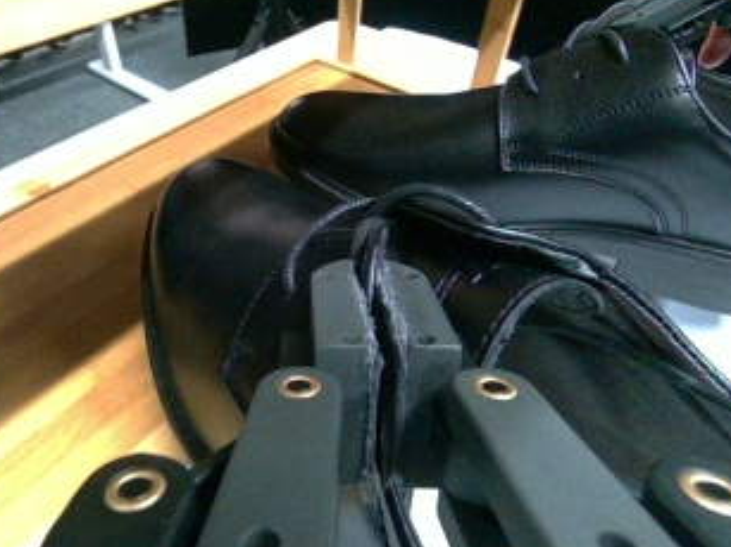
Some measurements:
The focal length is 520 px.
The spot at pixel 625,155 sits 21.8 cm from the camera.
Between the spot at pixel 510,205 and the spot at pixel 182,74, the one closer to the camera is the spot at pixel 510,205.
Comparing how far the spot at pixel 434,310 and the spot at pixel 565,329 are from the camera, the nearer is the spot at pixel 434,310.
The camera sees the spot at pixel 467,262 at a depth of 13.6 cm.
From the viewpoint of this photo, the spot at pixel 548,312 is 13.8 cm away.
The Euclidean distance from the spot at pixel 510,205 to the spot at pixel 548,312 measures 11.5 cm.
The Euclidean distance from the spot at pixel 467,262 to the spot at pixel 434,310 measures 4.8 cm.
